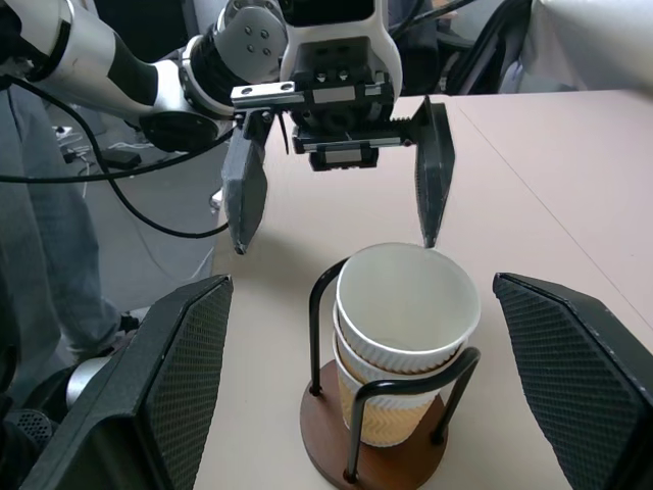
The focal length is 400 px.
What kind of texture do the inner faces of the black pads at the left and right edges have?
A fine ridged grid texture
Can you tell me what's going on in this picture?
Stacked paper cups stand in a black wire holder with a round brown base on a pale table, between two black gripper fingers, with another robot arm and its open gripper just beyond.
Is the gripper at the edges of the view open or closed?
Open
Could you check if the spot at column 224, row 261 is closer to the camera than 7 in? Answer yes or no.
No.
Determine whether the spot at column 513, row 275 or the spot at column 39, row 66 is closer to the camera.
spot at column 513, row 275
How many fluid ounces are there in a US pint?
There are 16 US fluid ounces in a US pint.
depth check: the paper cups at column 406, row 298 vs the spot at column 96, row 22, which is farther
spot at column 96, row 22
